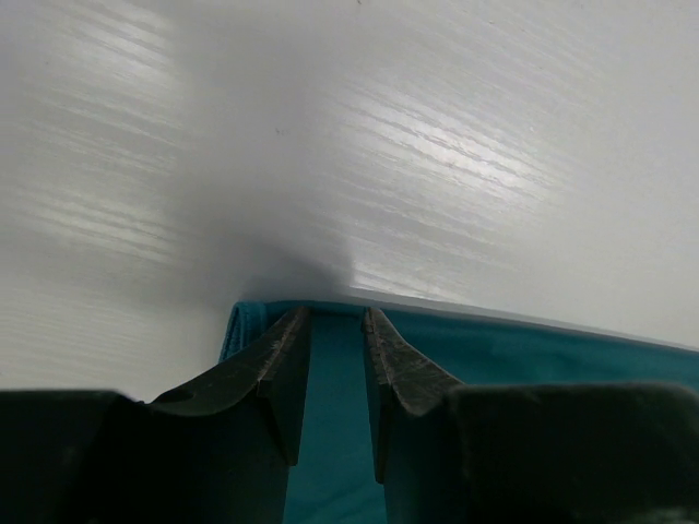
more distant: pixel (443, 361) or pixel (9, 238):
pixel (443, 361)
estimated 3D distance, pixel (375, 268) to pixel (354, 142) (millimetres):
47
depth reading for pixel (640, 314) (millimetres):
208
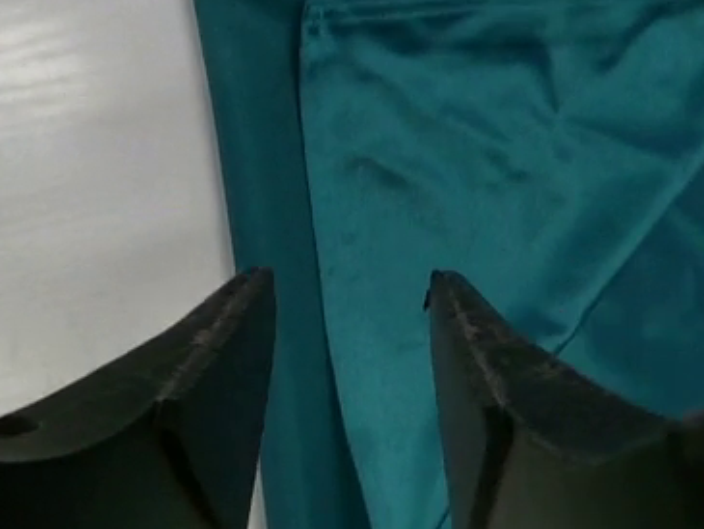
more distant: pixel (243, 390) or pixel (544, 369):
pixel (243, 390)
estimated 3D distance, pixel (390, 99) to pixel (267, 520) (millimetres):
151
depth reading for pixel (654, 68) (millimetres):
265
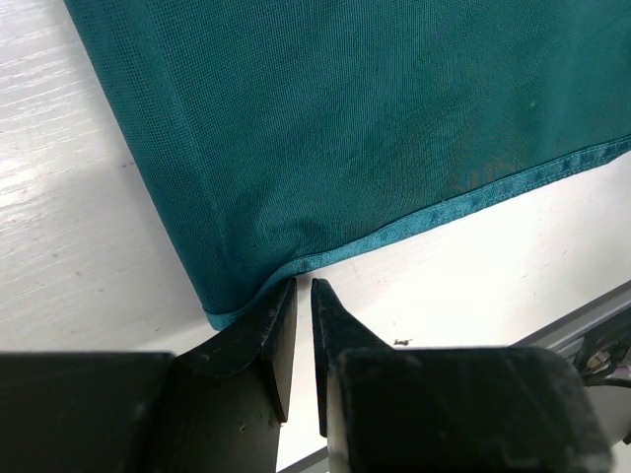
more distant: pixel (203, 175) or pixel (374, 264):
pixel (374, 264)
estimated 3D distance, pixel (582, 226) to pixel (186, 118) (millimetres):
218
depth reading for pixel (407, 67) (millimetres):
118
